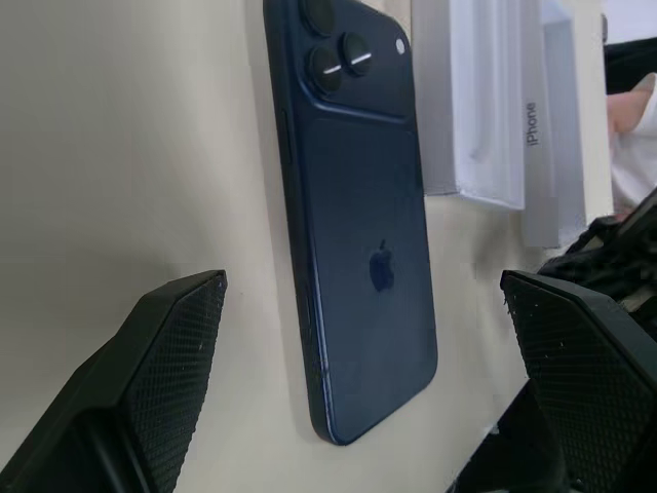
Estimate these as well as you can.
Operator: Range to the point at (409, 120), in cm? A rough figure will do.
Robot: Somewhere near 17 cm.
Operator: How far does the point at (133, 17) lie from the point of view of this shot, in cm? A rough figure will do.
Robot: The camera is 10 cm from the point at (133, 17).
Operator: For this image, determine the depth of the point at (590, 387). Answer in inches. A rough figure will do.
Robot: Depth: 3 in.
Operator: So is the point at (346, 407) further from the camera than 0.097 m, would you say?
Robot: yes
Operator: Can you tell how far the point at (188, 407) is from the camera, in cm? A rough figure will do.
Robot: The point at (188, 407) sits about 8 cm away.
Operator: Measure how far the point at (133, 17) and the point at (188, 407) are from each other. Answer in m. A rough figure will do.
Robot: 0.09 m or so.
